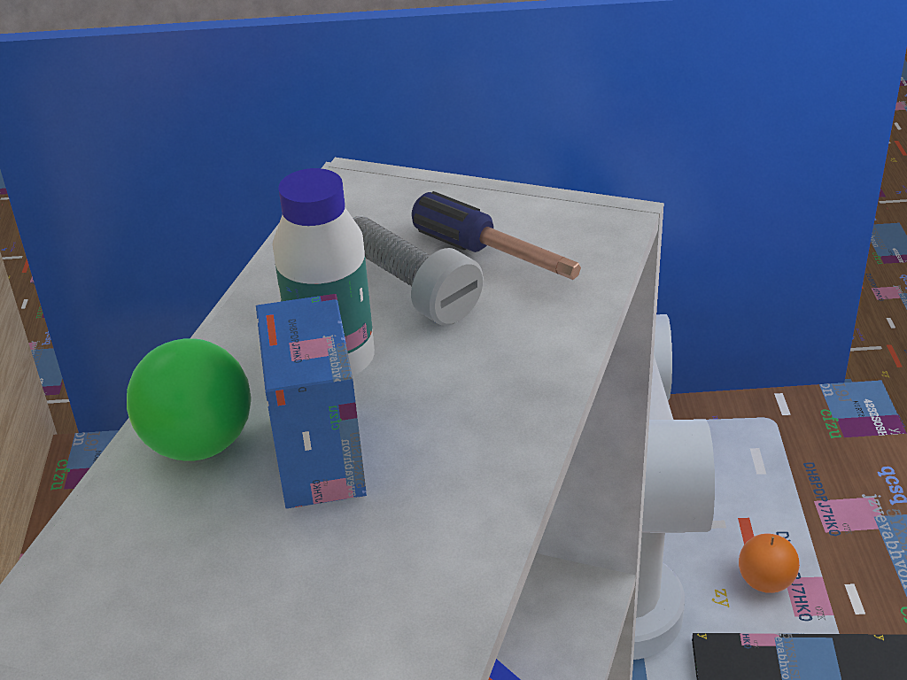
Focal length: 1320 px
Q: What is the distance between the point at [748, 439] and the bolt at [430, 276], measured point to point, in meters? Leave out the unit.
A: 0.95
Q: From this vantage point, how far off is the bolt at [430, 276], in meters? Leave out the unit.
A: 0.67
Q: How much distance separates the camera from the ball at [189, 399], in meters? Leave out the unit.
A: 0.59
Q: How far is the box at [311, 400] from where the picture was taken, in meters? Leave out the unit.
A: 0.56
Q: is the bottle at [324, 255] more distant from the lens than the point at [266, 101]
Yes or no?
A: no
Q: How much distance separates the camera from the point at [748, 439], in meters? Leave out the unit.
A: 1.54
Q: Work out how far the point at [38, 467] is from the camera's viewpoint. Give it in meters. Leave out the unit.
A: 1.54
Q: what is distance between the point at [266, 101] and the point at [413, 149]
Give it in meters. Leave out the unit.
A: 0.18
